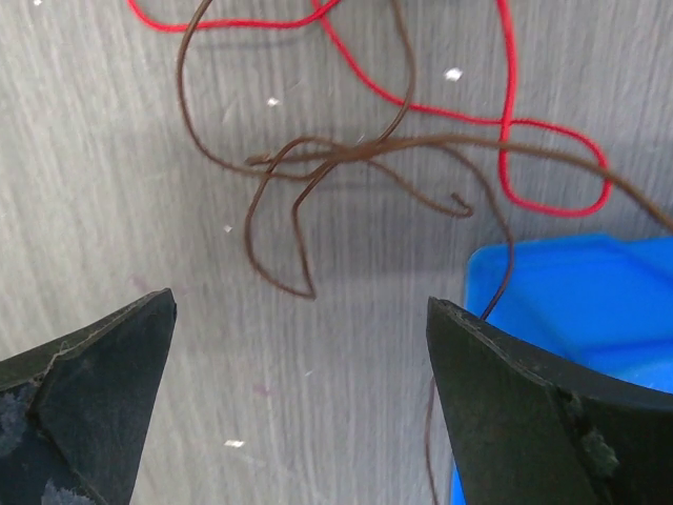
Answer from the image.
Relative to the end effector, the blue plastic bin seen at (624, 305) falls on the right.
